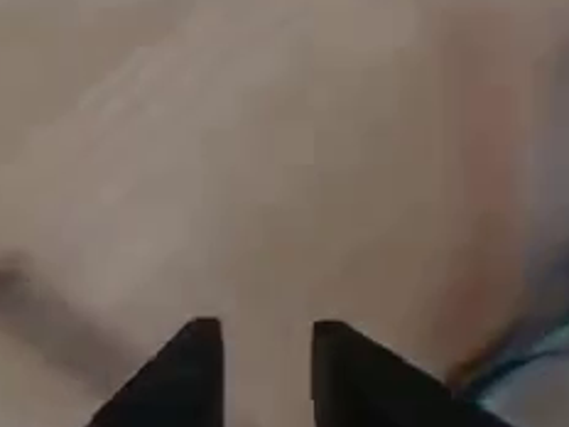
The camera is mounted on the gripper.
Looking through the camera, the point at (302, 23) is about 9 inches away.
The estimated depth of the point at (477, 280) from the camera is 10 inches.
Of the point at (72, 217) and the point at (420, 273), the one in front from the camera's view is the point at (72, 217).
From where the picture was taken, the point at (209, 418) is about 3 inches away.
